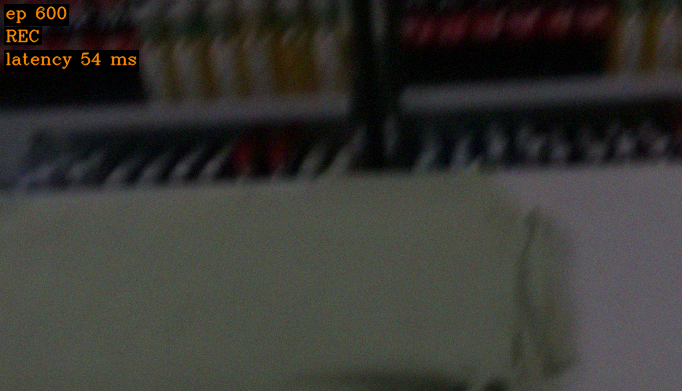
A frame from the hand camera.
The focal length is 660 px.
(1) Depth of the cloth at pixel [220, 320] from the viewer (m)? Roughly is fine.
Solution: 0.48
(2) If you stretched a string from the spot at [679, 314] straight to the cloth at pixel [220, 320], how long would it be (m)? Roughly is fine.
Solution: 0.32
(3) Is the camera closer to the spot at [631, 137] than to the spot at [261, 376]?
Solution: No
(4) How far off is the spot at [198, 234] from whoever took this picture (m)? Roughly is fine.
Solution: 0.62
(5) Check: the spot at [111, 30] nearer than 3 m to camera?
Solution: Yes
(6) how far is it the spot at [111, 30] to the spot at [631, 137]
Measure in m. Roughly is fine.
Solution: 1.12
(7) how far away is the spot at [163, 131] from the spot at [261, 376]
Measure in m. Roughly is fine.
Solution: 1.44
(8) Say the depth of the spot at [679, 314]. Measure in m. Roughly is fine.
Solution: 0.41
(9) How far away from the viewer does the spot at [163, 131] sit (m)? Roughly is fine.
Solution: 1.77
